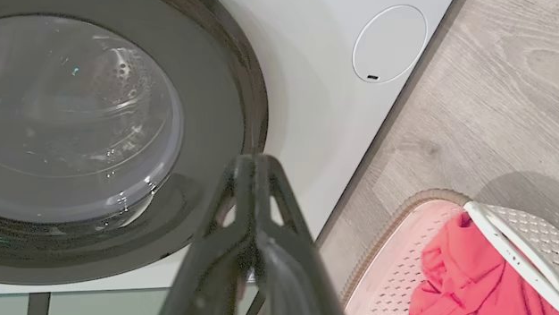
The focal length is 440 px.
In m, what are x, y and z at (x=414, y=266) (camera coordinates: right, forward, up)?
(0.153, 0.532, -0.123)

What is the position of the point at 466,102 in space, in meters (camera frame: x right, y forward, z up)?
(0.242, 0.581, 0.072)

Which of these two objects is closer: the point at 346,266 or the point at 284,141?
the point at 284,141

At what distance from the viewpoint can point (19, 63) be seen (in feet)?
1.47

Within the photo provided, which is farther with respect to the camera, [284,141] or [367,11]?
[284,141]

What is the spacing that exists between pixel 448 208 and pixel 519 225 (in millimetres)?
60

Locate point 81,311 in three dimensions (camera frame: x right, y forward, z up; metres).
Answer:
(-0.326, 0.732, -0.253)

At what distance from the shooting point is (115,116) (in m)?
0.54

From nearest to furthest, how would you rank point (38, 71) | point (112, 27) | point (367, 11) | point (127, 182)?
point (112, 27)
point (38, 71)
point (367, 11)
point (127, 182)

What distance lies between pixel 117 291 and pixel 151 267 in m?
0.08

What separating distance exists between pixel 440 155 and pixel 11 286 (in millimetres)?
639

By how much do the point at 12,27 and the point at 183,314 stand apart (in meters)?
0.46

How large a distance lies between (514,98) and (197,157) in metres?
0.39

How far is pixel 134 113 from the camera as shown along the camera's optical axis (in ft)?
1.78

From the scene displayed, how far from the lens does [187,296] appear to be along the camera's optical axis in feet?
0.23

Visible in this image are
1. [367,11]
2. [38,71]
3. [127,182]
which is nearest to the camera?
[38,71]

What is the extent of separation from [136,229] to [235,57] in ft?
0.96

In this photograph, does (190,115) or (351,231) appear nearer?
(190,115)

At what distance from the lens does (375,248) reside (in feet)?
1.67

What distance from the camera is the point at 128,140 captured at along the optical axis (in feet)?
1.86

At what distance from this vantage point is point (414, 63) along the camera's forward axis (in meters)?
0.62

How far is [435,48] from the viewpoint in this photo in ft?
2.06

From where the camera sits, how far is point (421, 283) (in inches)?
21.34
